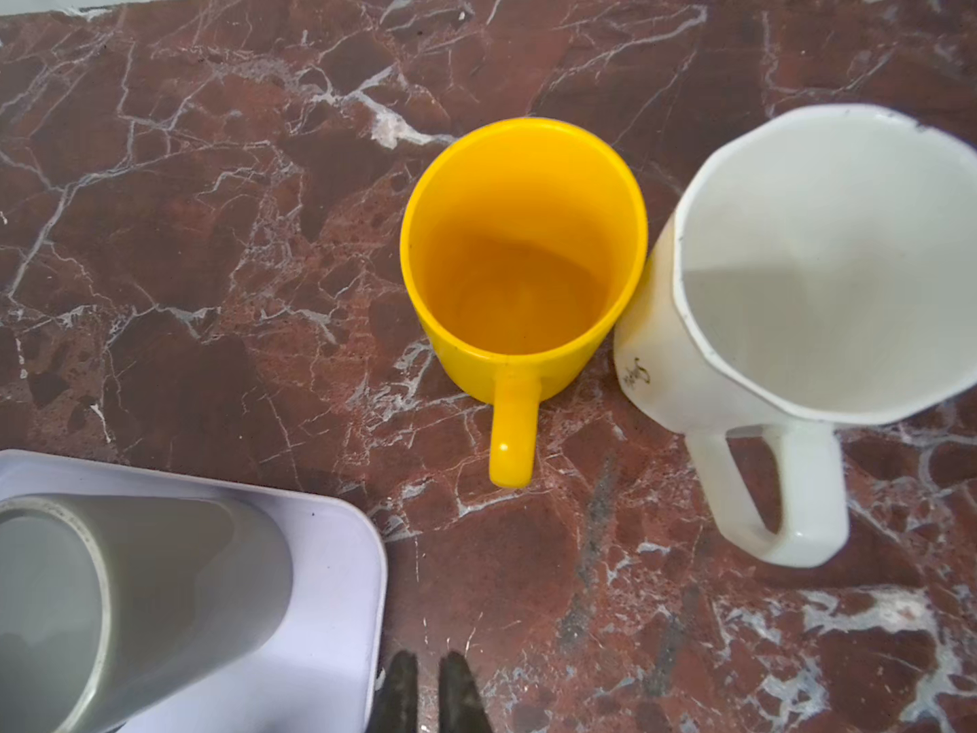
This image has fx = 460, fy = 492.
<question>If a robot correctly reported which side of the yellow mug at (526, 210) the white mug at (829, 301) is on, what did it report, right or left?</question>
<answer>right</answer>
<question>If the white mug at (829, 301) and the yellow mug at (526, 210) were swept leftward together in the camera's view, which of the white mug at (829, 301) or the yellow mug at (526, 210) would be at the back, liable to be bumped from behind?</question>
<answer>the white mug</answer>
